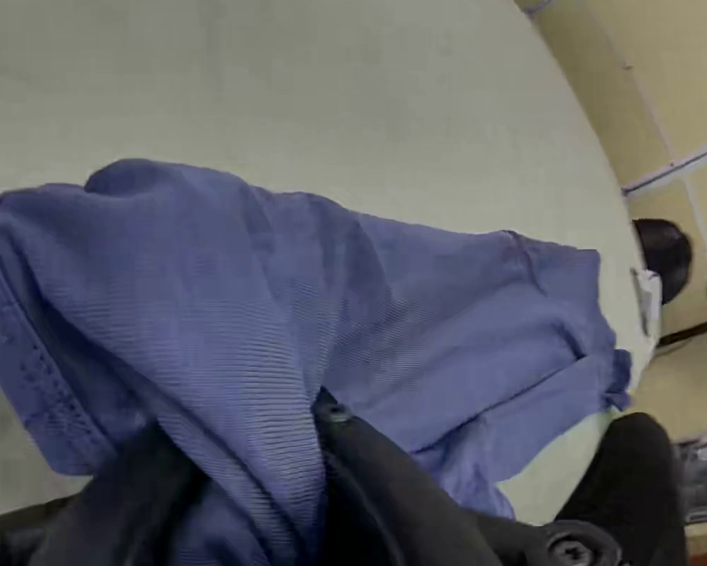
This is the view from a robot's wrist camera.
Operator: What depth does the camera see point <593, 13> at?
Robot: approx. 139.3 centimetres
Operator: From the camera's point of view, is point <440, 201> more than 10 centimetres away? (Y/N)
Robot: Y
Operator: Estimate depth: point <389, 3>.
Robot: approx. 31.1 centimetres
Operator: Would you say point <74, 28> lies more than 7 centimetres from where the camera is? (Y/N)
Robot: Y
Operator: how far away is point <157, 38> from the camera in this shot
Robot: approx. 13.9 centimetres
Operator: Measure point <440, 201> to point <593, 13>, straight line.
Robot: approx. 193.8 centimetres
